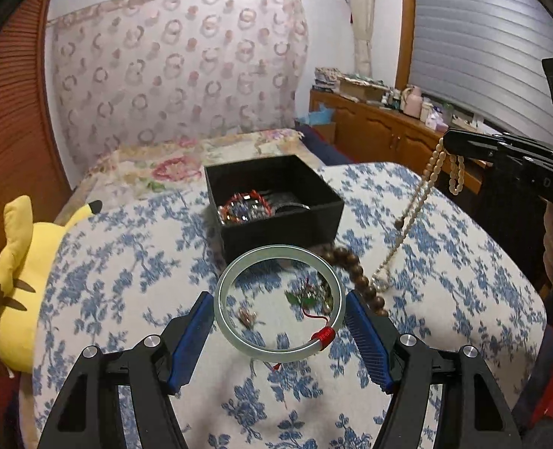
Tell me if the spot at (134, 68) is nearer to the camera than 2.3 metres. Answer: yes
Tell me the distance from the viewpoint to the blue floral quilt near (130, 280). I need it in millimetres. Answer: 209 millimetres
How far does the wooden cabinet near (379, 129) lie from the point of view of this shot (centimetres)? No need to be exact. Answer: 145 centimetres
